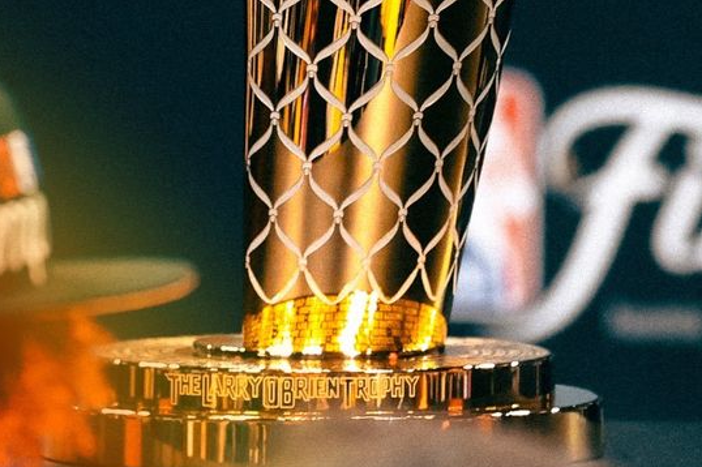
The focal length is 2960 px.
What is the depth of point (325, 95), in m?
1.726
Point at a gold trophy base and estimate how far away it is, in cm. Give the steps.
Pixel: (296, 390)
Opposite edges: (46, 453), (598, 398)
Size in the image = √((598 - 46)² + (453 - 398)²) = 555 px
Actual size ≈ 31.8 cm
Distance = focal length × actual size / size in the image = 2960 × 31.8 / 555 = 169.6 cm
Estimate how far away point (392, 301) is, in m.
1.741
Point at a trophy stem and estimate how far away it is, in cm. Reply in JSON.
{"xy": [376, 51], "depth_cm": 172.4}
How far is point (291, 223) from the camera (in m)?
1.735
